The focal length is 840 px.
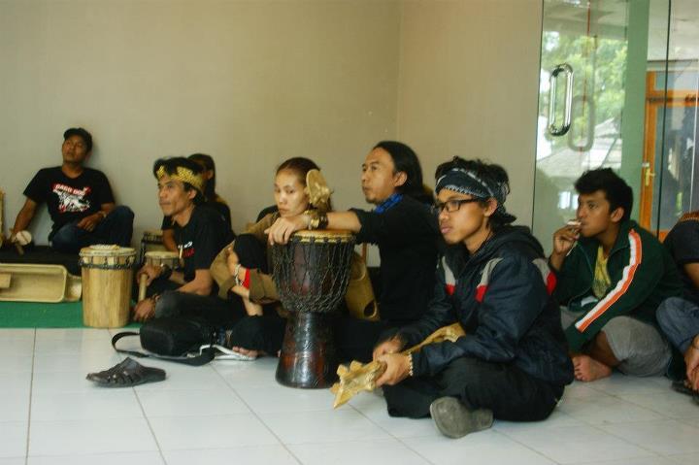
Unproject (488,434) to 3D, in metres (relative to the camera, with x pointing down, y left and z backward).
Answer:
(0.68, -0.47, -2.82)

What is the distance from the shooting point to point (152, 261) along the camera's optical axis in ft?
16.5

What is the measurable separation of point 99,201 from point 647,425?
16.0 ft

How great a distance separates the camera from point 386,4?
7848 millimetres

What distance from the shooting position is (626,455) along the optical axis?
2648 mm

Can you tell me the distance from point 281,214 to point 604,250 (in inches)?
61.5

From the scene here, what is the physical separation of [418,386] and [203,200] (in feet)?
7.21

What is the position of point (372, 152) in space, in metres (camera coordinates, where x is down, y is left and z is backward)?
(-0.36, -0.10, -3.84)

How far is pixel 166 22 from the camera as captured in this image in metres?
7.17

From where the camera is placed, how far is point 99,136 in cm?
703

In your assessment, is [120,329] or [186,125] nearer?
[120,329]

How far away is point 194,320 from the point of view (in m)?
3.90

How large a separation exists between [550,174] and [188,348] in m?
2.48

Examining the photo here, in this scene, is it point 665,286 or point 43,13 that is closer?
point 665,286

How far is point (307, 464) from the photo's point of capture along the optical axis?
96.7 inches

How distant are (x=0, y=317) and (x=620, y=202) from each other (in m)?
3.52

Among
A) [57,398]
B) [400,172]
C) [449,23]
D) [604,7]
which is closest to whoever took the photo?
[57,398]

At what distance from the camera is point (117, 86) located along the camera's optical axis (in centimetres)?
707

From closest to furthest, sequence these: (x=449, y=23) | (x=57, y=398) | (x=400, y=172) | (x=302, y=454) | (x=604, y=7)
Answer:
(x=302, y=454) < (x=57, y=398) < (x=400, y=172) < (x=604, y=7) < (x=449, y=23)

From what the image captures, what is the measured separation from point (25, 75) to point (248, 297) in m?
3.96

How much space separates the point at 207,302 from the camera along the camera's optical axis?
4.21m

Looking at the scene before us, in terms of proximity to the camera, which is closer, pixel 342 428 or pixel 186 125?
pixel 342 428

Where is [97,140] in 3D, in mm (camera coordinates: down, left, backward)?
(-773, 2113, -7027)
